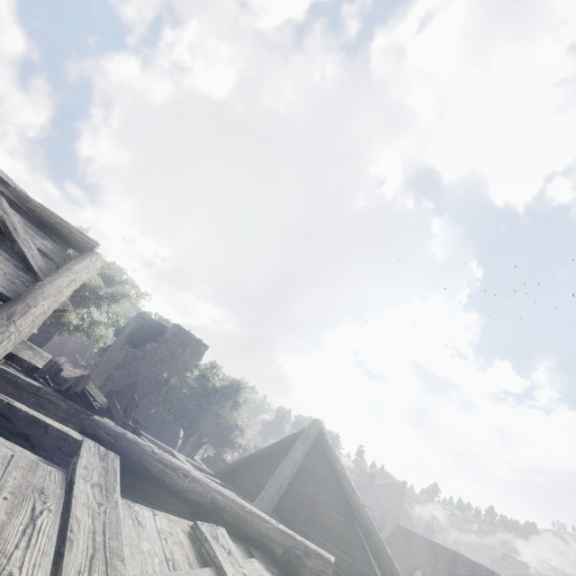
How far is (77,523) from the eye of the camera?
2197mm

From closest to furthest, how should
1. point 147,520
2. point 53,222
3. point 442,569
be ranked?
point 147,520 < point 53,222 < point 442,569

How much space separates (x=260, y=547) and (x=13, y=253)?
584 cm

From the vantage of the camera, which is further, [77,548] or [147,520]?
[147,520]

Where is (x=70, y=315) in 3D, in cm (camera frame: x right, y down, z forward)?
(-1091, 138, 1445)

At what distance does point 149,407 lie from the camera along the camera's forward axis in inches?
953

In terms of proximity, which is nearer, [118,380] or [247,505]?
[247,505]

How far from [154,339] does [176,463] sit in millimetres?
28196

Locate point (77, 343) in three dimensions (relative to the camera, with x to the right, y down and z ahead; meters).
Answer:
(-36.39, 9.59, 49.88)

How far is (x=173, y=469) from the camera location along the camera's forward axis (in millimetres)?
4758

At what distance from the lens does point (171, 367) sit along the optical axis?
25.7m

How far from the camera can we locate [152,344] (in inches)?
975

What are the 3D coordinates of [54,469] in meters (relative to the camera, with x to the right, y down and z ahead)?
(-2.18, 1.69, 2.69)

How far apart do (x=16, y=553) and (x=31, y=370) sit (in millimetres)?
2638

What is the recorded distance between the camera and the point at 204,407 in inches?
773

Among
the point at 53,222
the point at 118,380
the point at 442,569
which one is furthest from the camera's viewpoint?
the point at 442,569

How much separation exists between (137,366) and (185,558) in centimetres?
2424

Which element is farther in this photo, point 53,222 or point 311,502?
point 311,502

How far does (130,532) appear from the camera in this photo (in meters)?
2.63

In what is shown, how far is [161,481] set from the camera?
4652 mm

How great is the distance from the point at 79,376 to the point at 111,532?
766cm

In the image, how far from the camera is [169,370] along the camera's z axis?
2561 cm

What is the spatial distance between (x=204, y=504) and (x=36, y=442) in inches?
107
